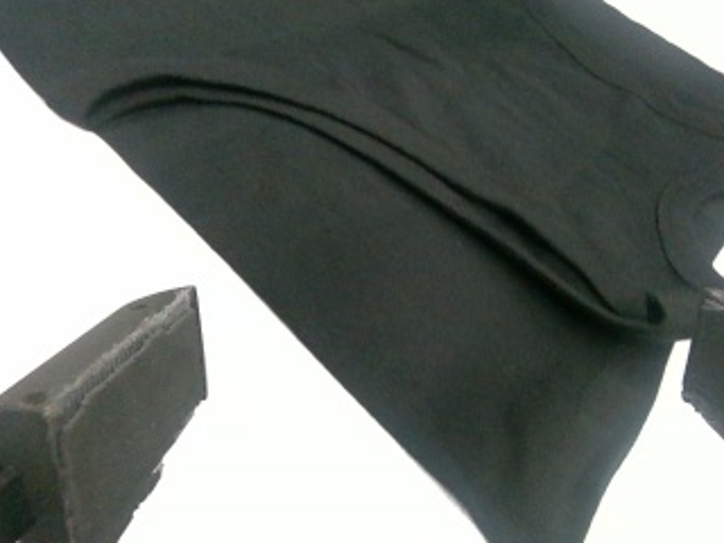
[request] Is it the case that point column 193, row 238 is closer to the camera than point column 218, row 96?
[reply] yes
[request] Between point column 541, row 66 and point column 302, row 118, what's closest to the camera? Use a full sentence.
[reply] Measured from the camera, the closer of point column 541, row 66 and point column 302, row 118 is point column 302, row 118.
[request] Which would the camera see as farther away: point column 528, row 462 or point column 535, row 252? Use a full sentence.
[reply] Between point column 528, row 462 and point column 535, row 252, the object deeper in the scene is point column 535, row 252.
